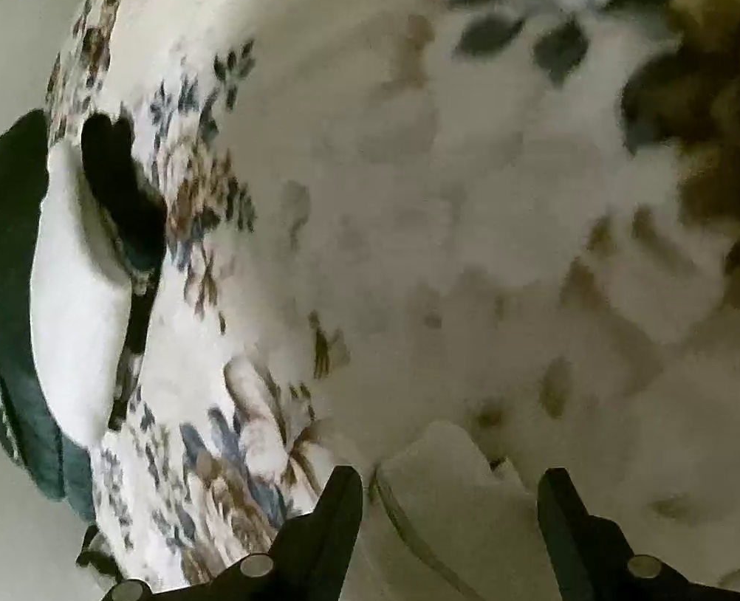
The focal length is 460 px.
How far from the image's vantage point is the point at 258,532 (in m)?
0.306

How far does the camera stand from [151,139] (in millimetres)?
379

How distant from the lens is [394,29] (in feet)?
0.589

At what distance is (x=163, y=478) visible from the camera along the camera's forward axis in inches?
17.27

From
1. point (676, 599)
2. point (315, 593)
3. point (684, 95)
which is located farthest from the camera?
point (684, 95)

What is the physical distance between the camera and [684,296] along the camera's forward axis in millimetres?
111

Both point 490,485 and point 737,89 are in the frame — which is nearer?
point 737,89

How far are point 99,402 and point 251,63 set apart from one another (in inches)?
15.23

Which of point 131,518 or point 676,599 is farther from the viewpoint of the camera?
point 131,518

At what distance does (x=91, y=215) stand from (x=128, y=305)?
0.316ft

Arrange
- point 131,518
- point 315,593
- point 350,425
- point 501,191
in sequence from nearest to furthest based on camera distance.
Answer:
point 315,593 < point 501,191 < point 350,425 < point 131,518

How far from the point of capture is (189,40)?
0.320 meters

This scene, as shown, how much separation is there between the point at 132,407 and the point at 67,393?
0.085 meters

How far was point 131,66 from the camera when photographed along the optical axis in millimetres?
432

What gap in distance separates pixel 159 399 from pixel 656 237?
433 mm

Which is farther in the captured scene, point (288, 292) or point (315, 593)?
point (288, 292)

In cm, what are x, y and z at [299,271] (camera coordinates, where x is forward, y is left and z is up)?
(23.5, 3.7, 1.5)

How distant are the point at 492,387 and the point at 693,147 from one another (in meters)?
0.110

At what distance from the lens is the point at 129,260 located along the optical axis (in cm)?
36.6

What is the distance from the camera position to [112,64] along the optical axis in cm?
49.6

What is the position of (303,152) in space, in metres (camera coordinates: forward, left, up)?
(0.226, 0.036, 0.077)

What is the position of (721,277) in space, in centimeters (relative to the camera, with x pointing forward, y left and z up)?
(10.2, -9.9, 1.0)

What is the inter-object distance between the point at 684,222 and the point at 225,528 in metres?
0.391
